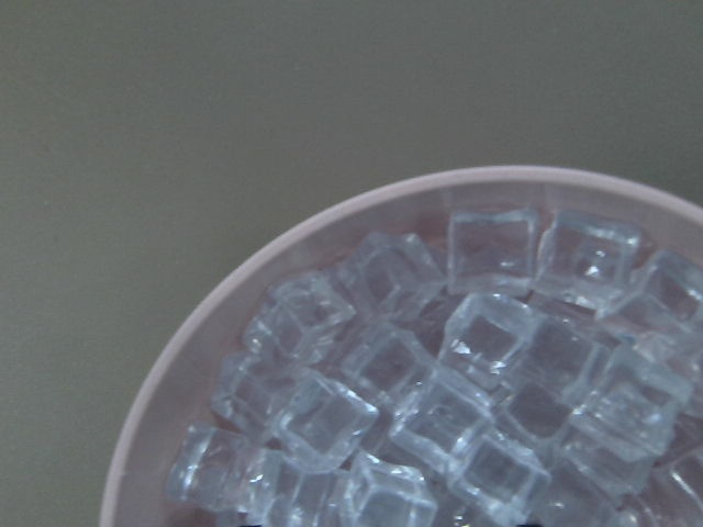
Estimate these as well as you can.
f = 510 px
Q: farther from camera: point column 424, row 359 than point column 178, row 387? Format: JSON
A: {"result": true}
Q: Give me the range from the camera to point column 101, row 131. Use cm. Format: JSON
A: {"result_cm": 22.5}
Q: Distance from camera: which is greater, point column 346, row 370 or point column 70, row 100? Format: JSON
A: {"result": "point column 70, row 100"}
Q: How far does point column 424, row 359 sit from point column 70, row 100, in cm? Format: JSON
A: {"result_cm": 19.0}
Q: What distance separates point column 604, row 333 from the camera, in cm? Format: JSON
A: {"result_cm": 16.1}
